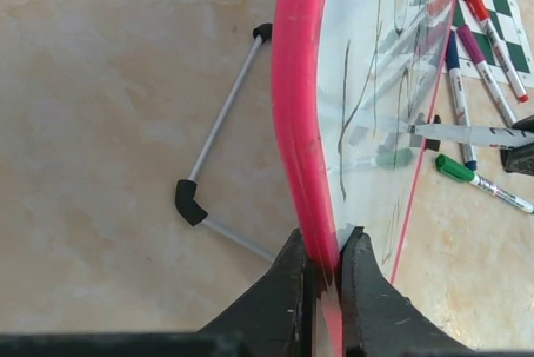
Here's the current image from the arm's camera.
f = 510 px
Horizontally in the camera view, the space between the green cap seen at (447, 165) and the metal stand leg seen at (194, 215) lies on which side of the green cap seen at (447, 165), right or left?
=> left
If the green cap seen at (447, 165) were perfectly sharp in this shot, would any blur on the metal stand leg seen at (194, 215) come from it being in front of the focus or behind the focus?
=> in front of the focus
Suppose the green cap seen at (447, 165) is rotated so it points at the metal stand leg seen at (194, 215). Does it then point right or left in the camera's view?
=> left
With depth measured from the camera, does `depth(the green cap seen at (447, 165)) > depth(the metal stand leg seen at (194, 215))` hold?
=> yes
